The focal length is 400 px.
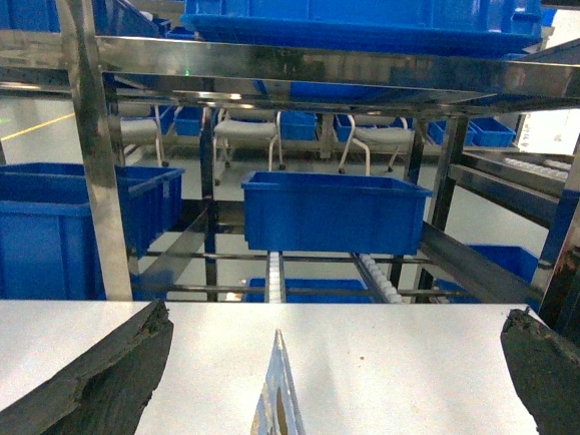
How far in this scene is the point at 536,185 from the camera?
867 millimetres

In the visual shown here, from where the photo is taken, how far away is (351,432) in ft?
1.302

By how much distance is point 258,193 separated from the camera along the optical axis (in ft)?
3.207

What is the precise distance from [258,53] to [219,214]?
3.024ft

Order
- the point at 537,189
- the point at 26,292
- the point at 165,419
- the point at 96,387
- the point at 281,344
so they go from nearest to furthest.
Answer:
the point at 96,387, the point at 281,344, the point at 165,419, the point at 26,292, the point at 537,189

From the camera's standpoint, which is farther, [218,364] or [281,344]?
[218,364]

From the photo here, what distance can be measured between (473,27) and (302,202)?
599 mm

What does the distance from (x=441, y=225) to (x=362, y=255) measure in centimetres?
41.9

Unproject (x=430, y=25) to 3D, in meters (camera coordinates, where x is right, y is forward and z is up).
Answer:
(0.152, 0.435, 0.208)

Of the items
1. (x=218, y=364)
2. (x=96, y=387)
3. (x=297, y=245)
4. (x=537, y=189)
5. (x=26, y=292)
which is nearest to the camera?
(x=96, y=387)

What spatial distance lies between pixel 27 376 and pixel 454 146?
112.4 cm

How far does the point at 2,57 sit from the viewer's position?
1.486 ft

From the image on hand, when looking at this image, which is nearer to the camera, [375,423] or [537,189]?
[375,423]

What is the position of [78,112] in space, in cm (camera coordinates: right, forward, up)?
(-24.5, 47.5, 12.1)

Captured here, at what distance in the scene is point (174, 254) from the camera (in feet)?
2.952

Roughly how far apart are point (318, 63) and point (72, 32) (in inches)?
10.42

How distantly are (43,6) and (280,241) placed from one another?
65.7 cm

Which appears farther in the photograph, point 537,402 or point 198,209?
point 198,209

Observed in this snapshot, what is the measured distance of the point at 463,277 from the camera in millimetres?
899

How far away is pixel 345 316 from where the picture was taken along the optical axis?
22.35 inches

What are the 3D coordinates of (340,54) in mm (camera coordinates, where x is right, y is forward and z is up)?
(55, 444, 179)

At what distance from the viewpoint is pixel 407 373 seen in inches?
18.55

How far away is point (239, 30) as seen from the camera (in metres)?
0.449
